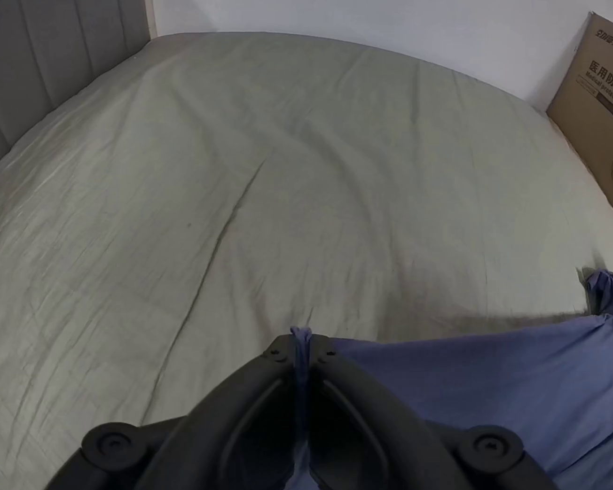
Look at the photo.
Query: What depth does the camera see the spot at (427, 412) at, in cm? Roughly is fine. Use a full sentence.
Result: The spot at (427, 412) has a depth from the camera of 17 centimetres.
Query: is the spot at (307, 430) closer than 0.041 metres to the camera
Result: No
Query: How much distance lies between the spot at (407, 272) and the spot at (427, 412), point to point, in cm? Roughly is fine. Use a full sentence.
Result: The Euclidean distance from the spot at (407, 272) to the spot at (427, 412) measures 13 centimetres.
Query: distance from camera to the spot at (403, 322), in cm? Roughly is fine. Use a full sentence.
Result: The estimated depth of the spot at (403, 322) from the camera is 21 centimetres.
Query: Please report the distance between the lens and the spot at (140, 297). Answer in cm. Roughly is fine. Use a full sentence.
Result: Measured from the camera, the spot at (140, 297) is 20 centimetres away.
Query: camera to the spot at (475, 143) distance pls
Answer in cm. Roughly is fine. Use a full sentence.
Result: The depth of the spot at (475, 143) is 39 centimetres.
